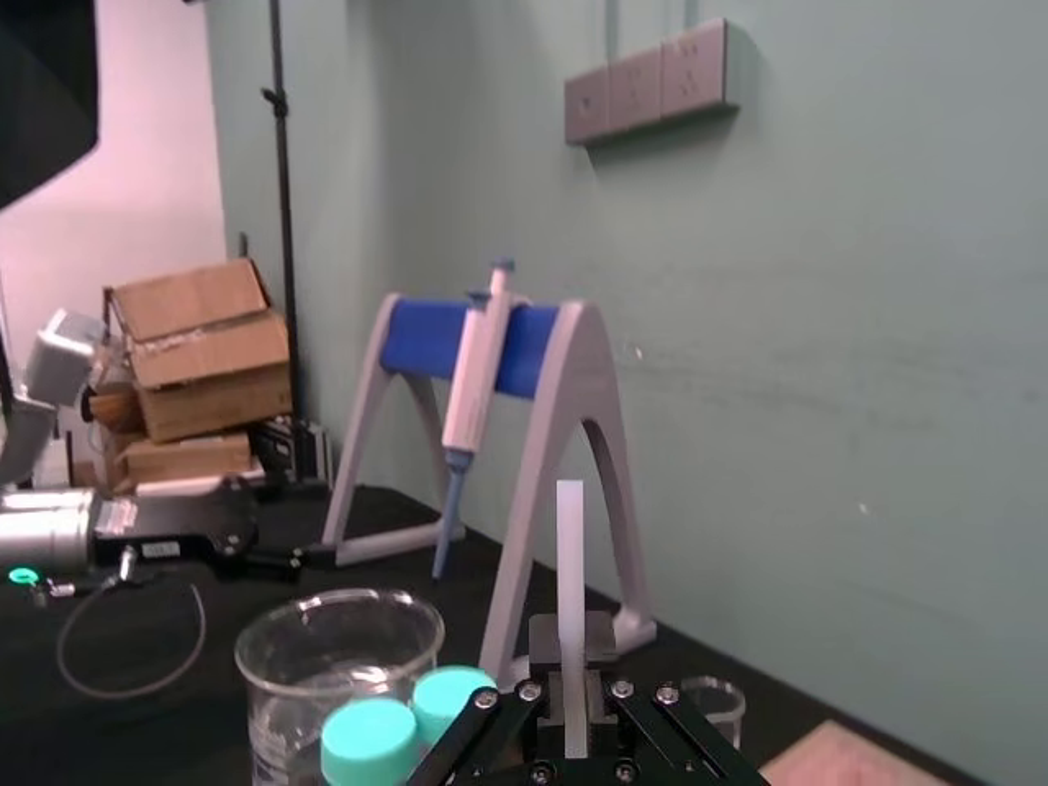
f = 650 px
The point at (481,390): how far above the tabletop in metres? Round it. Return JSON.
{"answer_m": 0.21}

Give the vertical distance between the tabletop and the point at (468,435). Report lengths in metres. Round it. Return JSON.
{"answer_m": 0.17}

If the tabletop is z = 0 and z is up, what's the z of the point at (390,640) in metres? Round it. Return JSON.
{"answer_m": 0.09}

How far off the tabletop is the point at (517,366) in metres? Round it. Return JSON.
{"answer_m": 0.22}

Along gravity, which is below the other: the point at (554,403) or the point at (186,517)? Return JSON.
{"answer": "point at (186,517)"}

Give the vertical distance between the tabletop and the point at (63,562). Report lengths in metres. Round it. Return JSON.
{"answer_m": 0.11}

